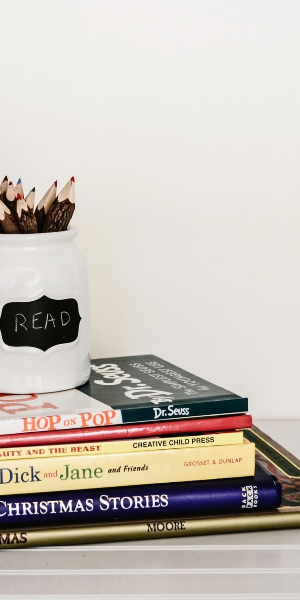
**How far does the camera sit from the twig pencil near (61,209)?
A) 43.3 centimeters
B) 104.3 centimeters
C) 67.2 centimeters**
B

